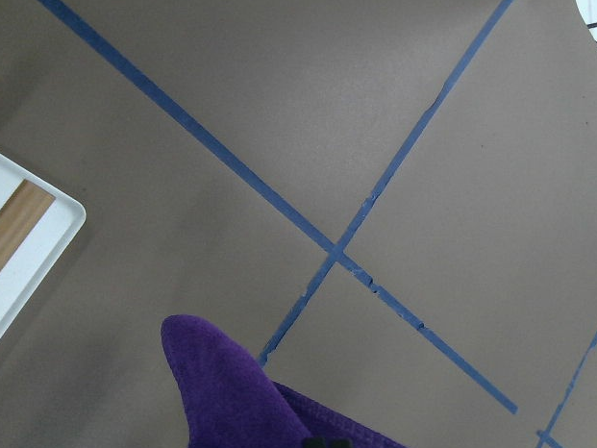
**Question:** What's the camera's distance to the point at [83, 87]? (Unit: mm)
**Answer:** 295 mm

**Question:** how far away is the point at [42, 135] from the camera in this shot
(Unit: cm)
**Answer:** 28.7 cm

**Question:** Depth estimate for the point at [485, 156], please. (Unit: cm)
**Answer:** 46.3 cm

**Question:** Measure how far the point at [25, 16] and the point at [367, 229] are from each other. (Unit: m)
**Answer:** 0.299 m

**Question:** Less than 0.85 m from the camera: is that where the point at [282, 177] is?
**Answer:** yes

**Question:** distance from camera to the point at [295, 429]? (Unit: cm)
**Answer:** 17.2 cm

